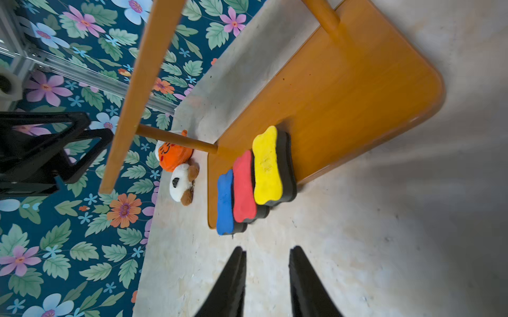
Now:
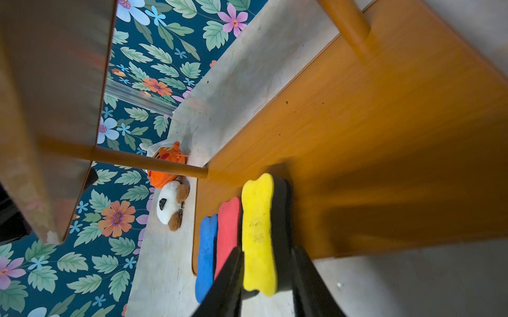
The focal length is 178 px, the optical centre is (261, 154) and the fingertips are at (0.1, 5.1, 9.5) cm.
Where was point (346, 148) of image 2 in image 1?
[325, 100]
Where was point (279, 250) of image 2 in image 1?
[283, 171]
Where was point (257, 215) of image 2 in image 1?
[266, 154]
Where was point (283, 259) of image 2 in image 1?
[285, 177]
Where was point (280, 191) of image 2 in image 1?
[282, 136]
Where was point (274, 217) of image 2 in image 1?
[278, 152]
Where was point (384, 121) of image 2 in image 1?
[348, 77]
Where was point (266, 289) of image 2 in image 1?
[275, 196]
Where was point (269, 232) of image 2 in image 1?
[275, 161]
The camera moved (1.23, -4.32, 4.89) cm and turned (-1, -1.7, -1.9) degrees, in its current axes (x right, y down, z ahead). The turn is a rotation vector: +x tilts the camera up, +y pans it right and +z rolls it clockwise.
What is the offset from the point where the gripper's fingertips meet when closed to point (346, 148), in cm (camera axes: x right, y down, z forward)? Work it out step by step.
Match in image 1: (325, 100)
Lens distortion: small, but non-square pixels can throw off triangulation
Depth ≈ 11.0 cm
Right of the camera = (x - centre x) * depth / focal length = (346 - 261) * 11.0 / 178 = 5.3 cm
Down from the camera = (y - centre y) * depth / focal length = (148 - 154) * 11.0 / 178 = -0.4 cm
Offset = (right, down, depth) - fingertips = (5.3, -0.4, 11.0) - (0.1, 5.1, 9.5) = (5.2, -5.5, 1.5) cm
Between the fingers? no
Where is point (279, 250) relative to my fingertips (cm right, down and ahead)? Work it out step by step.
Match in image 1: (283, 171)
Lens distortion: small
Without the rotation = (283, 171) rotated by (1, 1.7, 1.9) degrees = (288, 169)
Parallax in y = 169 - 250 = -81 px
Pixels from centre = 169 - 154 = 15 px
Depth = (focal length * move down - pixels from centre * move ahead) / parallax = (178 * (-4.32) - 15 * 4.89) / (-81) = (-768.96 - 73.35) / (-81) = -842.31 / (-81) = 10.4 cm
Right of the camera ≈ 1.1 cm
Down from the camera ≈ 5.2 cm
Offset = (right, down, depth) - fingertips = (1.1, 5.2, 10.4) - (0.1, 5.1, 9.5) = (1.0, 0.1, 0.9) cm
Between the fingers? maybe
